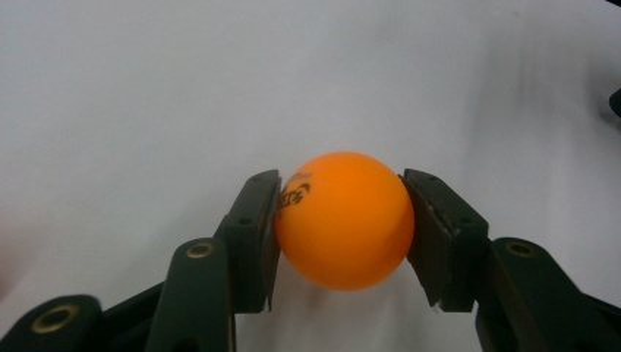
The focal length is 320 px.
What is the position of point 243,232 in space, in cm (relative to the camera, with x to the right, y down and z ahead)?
(-1.4, 1.2, 6.6)

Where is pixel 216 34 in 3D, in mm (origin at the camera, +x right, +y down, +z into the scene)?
(-53, -79, 175)

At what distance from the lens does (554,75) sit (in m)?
0.212

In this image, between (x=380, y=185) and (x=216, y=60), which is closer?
(x=380, y=185)

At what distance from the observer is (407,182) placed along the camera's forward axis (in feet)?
0.290

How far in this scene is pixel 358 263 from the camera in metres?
0.071

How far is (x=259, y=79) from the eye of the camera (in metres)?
0.164

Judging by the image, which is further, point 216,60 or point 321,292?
point 216,60

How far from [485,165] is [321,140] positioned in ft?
0.283

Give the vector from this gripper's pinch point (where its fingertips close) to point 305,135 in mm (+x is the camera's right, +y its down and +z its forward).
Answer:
(-12, -27, 38)

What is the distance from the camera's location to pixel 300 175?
0.256 ft

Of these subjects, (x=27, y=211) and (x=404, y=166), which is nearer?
(x=27, y=211)

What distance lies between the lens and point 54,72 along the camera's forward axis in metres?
0.145

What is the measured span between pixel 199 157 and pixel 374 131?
84mm

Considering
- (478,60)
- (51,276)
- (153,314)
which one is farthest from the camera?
(478,60)

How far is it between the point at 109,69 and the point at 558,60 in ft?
0.924

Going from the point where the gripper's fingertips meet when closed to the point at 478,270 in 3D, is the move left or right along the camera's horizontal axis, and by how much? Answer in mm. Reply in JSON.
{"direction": "right", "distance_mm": 25}

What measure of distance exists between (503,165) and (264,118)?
125mm

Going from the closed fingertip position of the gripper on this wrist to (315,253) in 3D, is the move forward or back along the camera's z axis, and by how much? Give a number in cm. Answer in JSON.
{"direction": "back", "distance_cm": 4.2}

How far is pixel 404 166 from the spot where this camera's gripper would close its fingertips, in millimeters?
55

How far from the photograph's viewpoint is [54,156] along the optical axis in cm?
12.6

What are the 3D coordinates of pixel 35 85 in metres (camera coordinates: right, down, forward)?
(-0.122, -0.040, 0.140)

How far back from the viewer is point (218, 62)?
16.6 cm

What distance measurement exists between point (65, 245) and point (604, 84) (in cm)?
31.9

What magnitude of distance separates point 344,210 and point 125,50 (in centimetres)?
15.2

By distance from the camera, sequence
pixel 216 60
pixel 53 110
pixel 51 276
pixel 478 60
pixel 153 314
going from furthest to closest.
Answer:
pixel 478 60, pixel 216 60, pixel 53 110, pixel 51 276, pixel 153 314

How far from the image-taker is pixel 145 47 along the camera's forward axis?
0.532 feet
